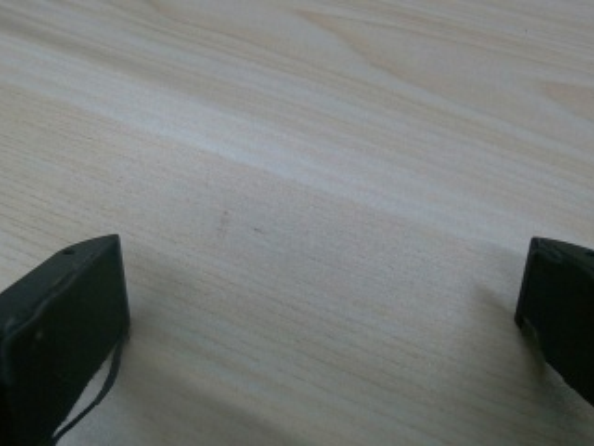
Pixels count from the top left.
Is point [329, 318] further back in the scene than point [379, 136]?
no
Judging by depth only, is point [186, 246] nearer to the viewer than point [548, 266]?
no
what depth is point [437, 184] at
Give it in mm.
approx. 118 millimeters
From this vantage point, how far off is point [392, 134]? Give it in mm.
approx. 126 millimeters
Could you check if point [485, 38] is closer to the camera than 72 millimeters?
no
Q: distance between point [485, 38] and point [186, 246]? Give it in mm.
approx. 128 millimeters
